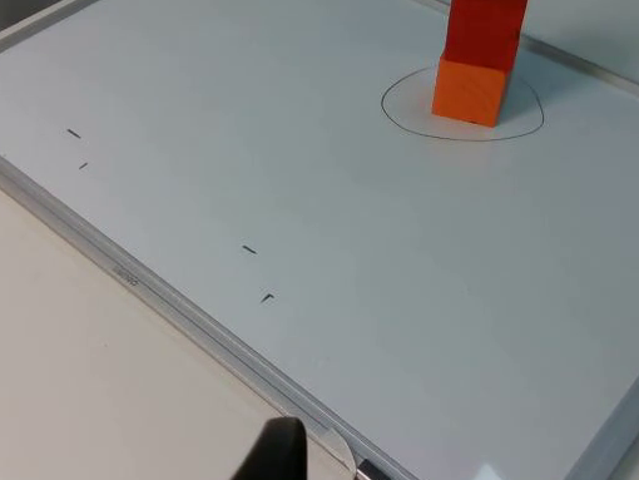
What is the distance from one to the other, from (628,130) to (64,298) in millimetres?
418

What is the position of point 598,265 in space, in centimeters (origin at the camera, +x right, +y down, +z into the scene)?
(17.9, 1.6, 48.9)

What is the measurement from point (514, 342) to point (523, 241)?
3.23 inches

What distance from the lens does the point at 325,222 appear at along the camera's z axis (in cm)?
52.2

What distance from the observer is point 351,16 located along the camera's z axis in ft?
2.260

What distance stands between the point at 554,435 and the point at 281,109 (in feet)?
1.063

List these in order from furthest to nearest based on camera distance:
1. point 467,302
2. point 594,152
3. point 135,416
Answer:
point 594,152
point 467,302
point 135,416

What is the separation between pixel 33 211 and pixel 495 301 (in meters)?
0.322

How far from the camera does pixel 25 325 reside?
0.482 meters

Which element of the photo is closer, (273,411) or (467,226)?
(273,411)

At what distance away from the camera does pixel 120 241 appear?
0.519 m

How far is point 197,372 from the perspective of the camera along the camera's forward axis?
0.452m

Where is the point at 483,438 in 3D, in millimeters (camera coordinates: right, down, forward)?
(88, 107, 413)

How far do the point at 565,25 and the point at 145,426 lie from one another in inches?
19.42

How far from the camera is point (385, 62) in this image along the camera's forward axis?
0.642 m

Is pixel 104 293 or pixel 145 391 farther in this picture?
pixel 104 293

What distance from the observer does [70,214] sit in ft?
1.765

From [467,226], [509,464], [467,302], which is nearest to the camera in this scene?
[509,464]

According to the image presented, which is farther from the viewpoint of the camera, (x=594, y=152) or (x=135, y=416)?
(x=594, y=152)

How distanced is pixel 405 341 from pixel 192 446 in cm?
13.6

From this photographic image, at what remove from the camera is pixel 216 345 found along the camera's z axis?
0.461m

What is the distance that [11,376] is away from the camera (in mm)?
457

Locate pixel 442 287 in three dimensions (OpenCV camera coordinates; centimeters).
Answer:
(7.8, 3.0, 48.2)
